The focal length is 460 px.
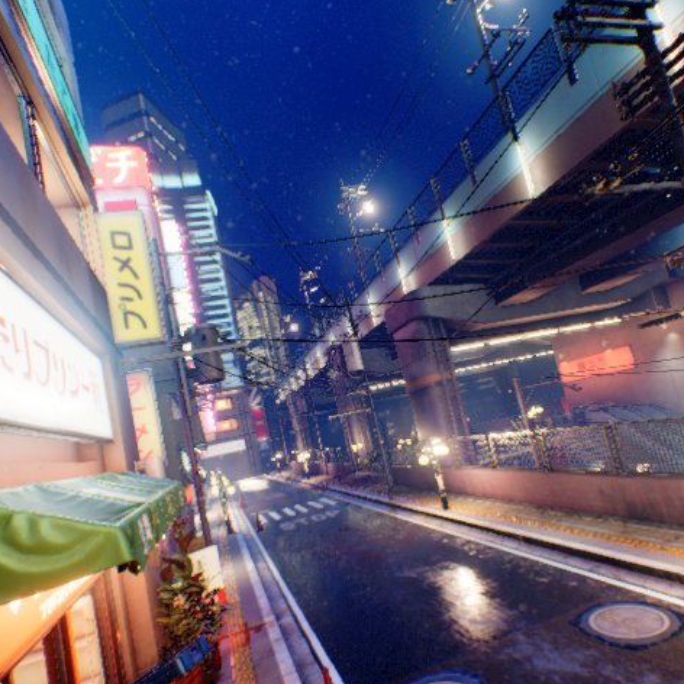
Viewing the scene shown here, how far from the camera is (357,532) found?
16.0 meters

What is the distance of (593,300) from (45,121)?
83.9 feet

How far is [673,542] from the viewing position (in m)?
8.60

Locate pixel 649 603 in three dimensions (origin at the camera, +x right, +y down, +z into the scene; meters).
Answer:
(4.81, 4.10, 6.95)

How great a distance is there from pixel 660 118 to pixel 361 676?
47.7ft

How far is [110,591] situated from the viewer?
605 centimetres

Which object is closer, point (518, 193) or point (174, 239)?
point (518, 193)

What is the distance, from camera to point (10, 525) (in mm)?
2224

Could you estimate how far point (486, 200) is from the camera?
17581 mm

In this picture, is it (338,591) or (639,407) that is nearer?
(338,591)

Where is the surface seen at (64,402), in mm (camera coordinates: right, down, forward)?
(-2909, 646, 4819)

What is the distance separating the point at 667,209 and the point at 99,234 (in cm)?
1592

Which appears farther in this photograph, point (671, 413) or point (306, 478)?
point (306, 478)

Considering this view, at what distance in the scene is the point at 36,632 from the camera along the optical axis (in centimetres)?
333

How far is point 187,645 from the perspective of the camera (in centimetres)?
574

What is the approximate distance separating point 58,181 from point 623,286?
2717cm

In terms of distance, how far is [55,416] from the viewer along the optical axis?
4.44m

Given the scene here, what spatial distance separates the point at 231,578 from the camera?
1272 cm

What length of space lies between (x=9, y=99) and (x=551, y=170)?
537 inches

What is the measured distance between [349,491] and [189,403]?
1490 cm

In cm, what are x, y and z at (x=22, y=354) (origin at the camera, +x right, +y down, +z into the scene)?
(-270, 12, 391)

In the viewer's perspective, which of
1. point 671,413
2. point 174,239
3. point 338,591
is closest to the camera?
point 338,591

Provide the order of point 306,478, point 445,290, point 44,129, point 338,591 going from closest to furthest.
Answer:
point 44,129 → point 338,591 → point 445,290 → point 306,478
